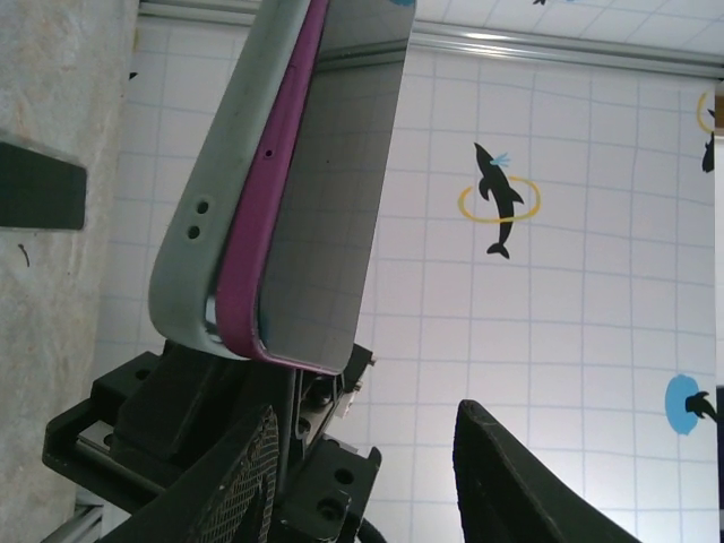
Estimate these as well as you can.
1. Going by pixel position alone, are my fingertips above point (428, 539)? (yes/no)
Yes
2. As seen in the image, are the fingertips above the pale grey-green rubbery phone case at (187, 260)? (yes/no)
No
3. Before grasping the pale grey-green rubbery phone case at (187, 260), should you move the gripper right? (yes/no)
No
